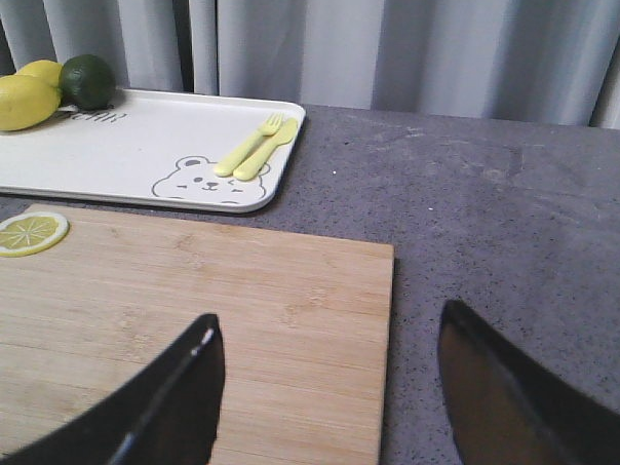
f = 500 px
**To centre the bear drawing, which direction would be counterproductive to pan, right or left?**
Right.

**If someone blew on the bear drawing from the side facing the middle of the photo, which way would it drift in the image, right or left?**
Left.

